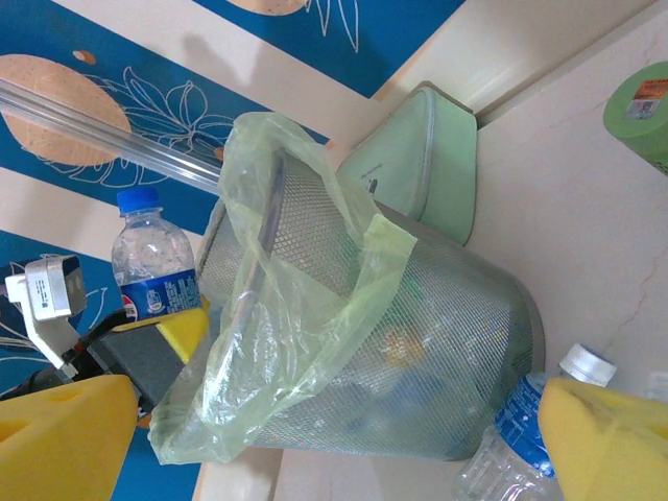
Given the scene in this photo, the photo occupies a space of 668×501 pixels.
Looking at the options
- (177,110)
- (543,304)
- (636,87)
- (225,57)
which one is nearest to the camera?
(636,87)

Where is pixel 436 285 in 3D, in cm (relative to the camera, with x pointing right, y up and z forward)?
(8.4, -2.8, 32.7)

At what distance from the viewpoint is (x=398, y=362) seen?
0.997 ft

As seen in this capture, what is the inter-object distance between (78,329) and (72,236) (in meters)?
0.168

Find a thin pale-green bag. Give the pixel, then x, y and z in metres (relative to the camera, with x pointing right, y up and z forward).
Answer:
(303,313), at (-0.017, -0.038, 0.248)

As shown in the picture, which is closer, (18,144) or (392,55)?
(392,55)

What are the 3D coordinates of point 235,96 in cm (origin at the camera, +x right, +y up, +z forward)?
(-15.5, 24.7, 65.6)

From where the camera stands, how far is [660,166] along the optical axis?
0.266 m

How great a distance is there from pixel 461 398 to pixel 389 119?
0.422 m

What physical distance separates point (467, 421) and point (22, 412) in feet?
1.122

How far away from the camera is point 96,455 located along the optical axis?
0.264 feet

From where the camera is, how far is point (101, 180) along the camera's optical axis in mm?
785

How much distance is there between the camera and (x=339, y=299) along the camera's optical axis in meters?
0.263

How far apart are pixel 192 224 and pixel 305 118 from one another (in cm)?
34.2

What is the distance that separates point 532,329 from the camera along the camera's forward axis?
36.8 centimetres

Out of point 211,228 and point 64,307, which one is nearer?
point 64,307

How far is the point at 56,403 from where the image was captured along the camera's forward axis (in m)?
0.077

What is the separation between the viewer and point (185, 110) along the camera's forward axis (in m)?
0.708
